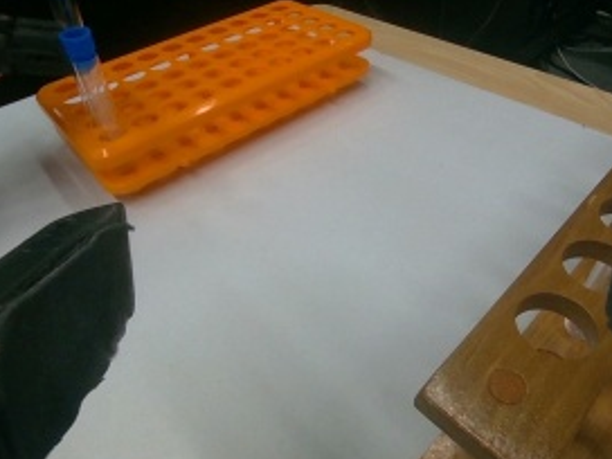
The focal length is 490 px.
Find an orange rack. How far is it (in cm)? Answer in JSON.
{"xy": [226, 70], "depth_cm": 36.6}
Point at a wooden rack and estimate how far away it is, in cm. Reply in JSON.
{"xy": [561, 331], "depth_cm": 21.7}
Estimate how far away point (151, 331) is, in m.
0.252
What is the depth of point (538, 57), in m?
1.671
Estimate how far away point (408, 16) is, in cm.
152.6
